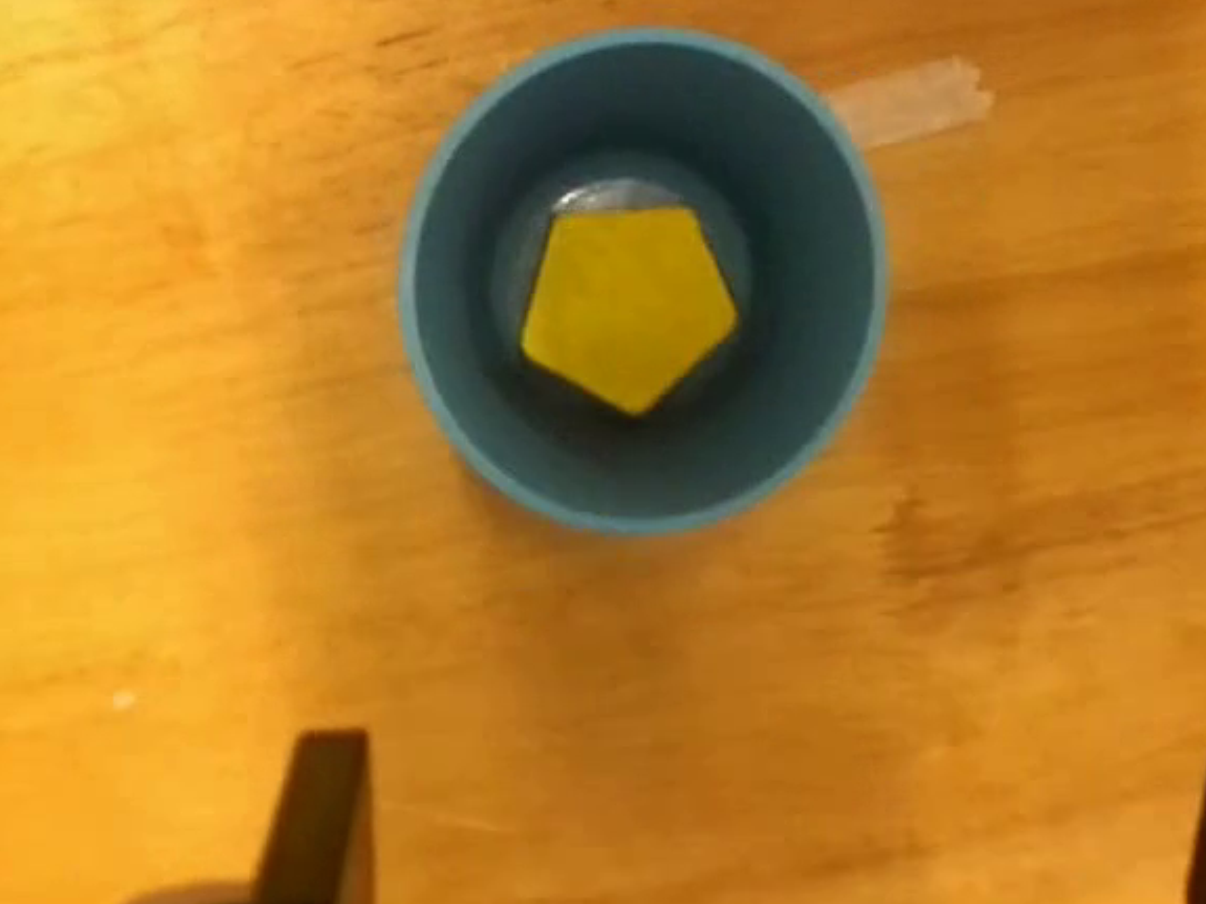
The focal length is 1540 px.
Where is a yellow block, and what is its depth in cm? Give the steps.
Location: (628, 305)
Endpoints: (585, 393), (678, 205)
Size in pixels = √((678 − 585)² + (393 − 205)²) = 210 px
Physical size ≈ 4.2 cm
Distance = focal length × physical size / size in pixels = 1540 × 4.2 / 210 = 30.8 cm
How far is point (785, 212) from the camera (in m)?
0.289
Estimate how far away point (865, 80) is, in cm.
31.7
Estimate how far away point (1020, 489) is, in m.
0.334
